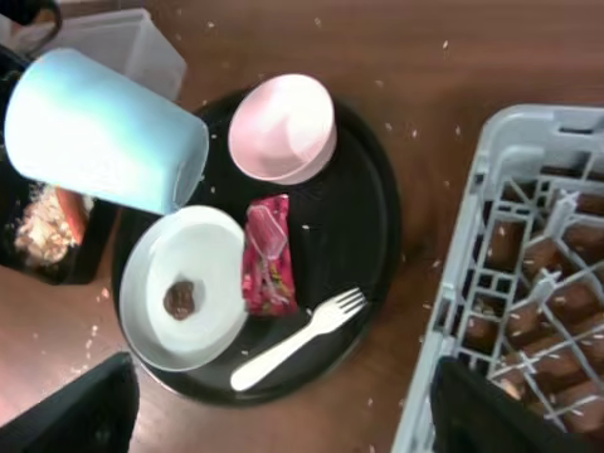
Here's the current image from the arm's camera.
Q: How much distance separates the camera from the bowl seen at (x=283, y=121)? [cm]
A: 48.1 cm
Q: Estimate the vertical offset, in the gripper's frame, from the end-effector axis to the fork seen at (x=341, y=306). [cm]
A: Down by 15.8 cm
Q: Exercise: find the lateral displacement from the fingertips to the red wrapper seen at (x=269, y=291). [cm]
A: Left by 1.0 cm
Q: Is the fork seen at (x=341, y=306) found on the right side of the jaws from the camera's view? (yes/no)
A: Yes
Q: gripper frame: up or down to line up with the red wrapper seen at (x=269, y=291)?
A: Down
